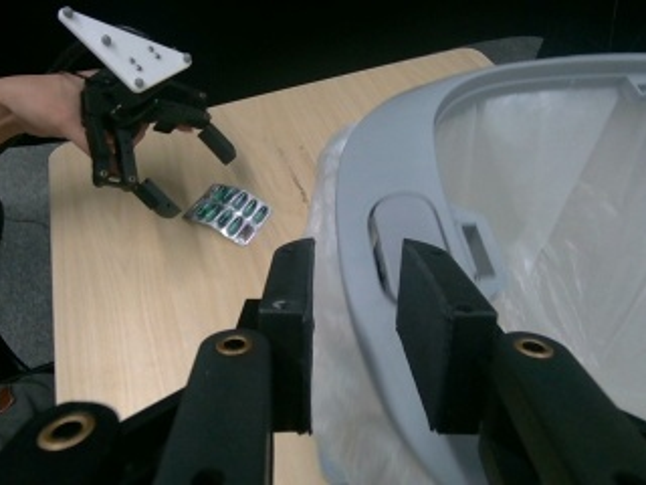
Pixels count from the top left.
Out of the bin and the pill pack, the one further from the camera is the pill pack.
